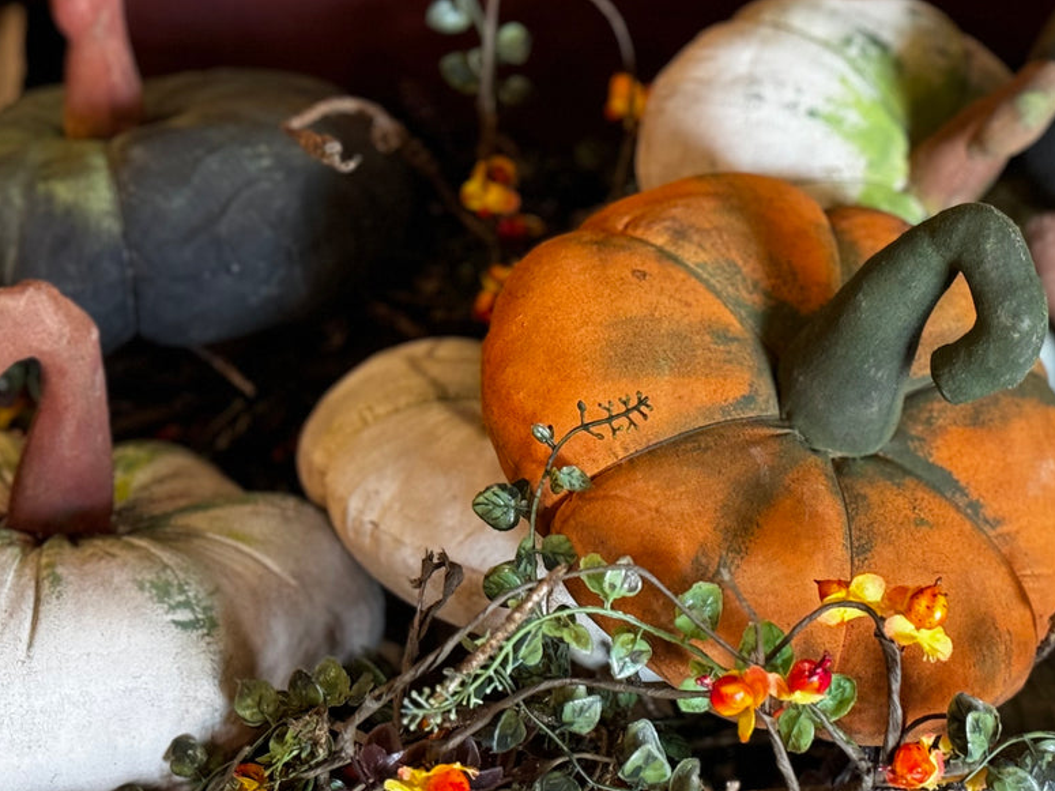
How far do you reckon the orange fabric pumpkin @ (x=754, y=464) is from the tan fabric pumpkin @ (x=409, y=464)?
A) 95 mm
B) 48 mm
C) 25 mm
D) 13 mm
A
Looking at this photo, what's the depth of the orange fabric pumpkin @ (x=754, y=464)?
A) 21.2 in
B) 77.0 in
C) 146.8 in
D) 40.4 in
A
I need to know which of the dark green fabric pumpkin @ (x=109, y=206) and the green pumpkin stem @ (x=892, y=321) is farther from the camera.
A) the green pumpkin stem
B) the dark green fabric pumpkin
B
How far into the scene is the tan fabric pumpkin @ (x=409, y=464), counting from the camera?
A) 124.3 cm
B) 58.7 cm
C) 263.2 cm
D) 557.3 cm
B
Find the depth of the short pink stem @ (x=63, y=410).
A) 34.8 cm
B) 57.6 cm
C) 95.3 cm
B
